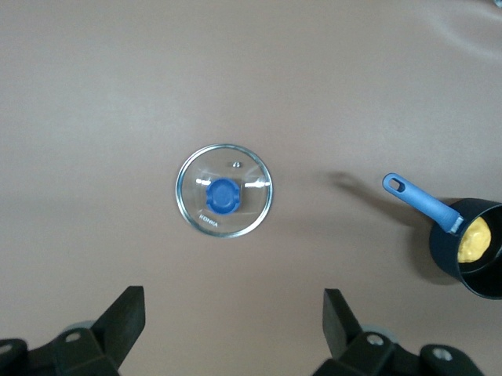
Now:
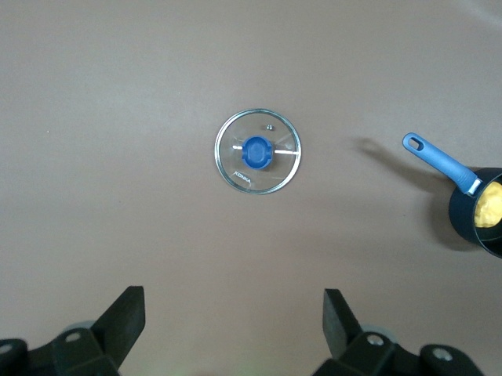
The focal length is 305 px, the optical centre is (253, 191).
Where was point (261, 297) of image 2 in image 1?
[236, 346]
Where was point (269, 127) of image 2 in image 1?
[236, 164]
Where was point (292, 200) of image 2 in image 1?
[265, 241]
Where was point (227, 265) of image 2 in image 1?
[197, 314]
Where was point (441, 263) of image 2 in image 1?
[423, 298]
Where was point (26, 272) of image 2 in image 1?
out of view
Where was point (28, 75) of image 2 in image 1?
out of view
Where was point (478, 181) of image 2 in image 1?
[461, 219]
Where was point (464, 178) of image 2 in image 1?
[447, 218]
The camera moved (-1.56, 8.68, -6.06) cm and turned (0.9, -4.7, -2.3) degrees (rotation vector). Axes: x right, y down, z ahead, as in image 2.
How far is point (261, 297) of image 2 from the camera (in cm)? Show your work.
Same point in image 1: (236, 346)
Lens distortion: small
With the camera's turn undone = (236, 346) rotated by (-0.9, 4.7, 2.3) degrees = (255, 351)
Shift in y = 351 - 297 = 54 px
Pixels from centre = 351 - 191 = 160 px
Depth = (focal length * move down - pixels from centre * move ahead) / shift = (305 * 8.68 - 160 * (-6.06)) / 54 = (2647.4 - (-969.6)) / 54 = 3617 / 54 = 67.0 cm
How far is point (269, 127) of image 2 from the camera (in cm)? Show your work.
Same point in image 1: (236, 164)
Lens distortion: small
With the camera's turn undone = (236, 164) rotated by (-0.9, 4.7, 2.3) degrees = (262, 169)
Shift in y = 169 - 127 = 42 px
Pixels from centre = 169 - 191 = -22 px
Depth = (focal length * move down - pixels from centre * move ahead) / shift = (305 * 8.68 - (-22) * (-6.06)) / 42 = (2647.4 - 133.32) / 42 = 2514.08 / 42 = 59.9 cm
